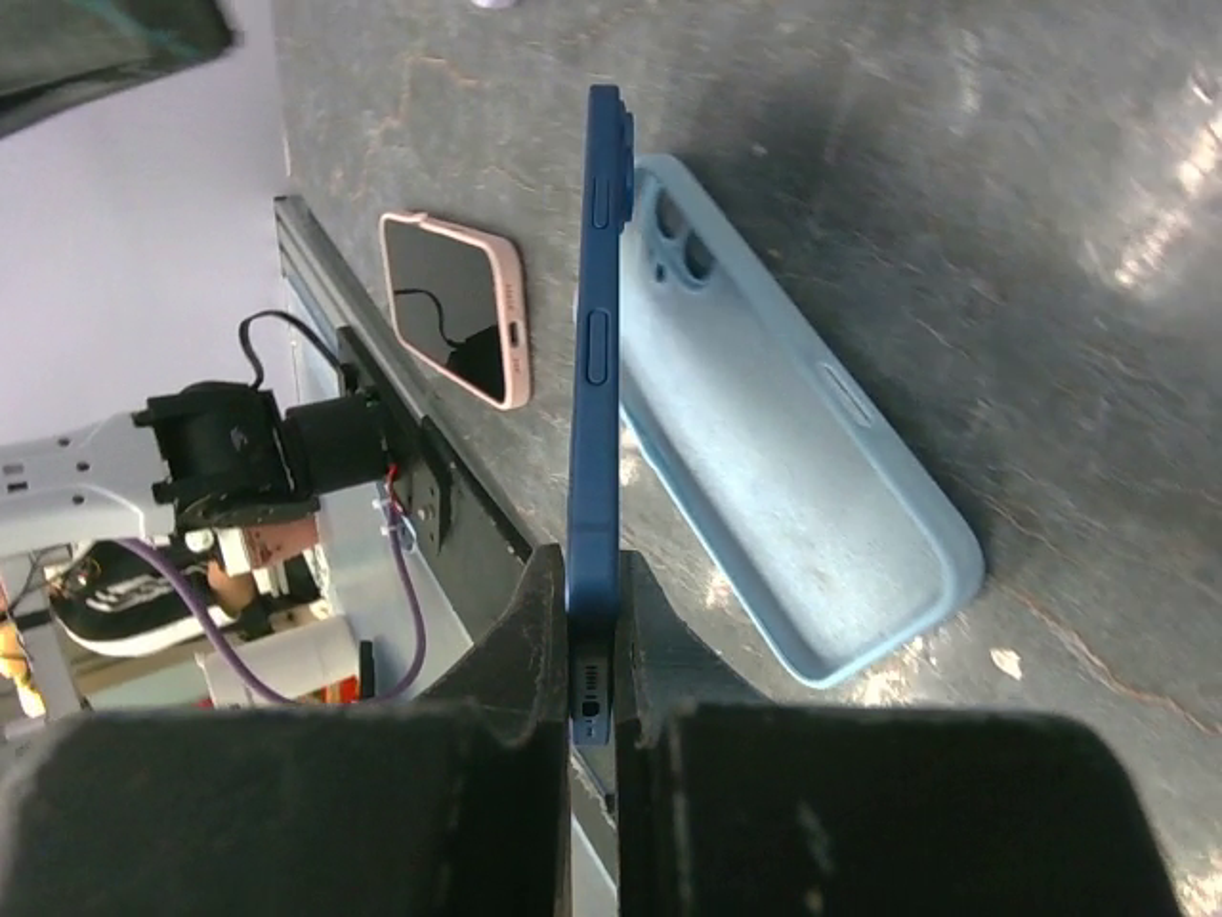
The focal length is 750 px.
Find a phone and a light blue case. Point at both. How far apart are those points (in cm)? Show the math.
Phone: at (455, 291), depth ≈ 34.8 cm
Light blue case: at (846, 554), depth ≈ 19.8 cm
Offset in the image plane ≈ 17.0 cm
Depth offset = 34.8 − 19.8 = 15.0 cm
Distance = √(offset in the image plane² + depth offset²) = √(17.0² + 15.0²) = 22.7 cm
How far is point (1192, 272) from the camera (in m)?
0.120
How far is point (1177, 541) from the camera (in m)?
0.131
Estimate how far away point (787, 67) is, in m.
0.176
